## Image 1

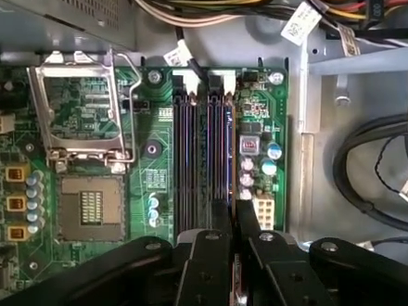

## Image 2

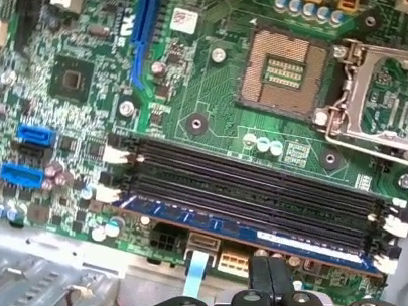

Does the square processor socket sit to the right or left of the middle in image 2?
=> Right
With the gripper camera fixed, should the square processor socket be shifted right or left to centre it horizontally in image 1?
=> Right
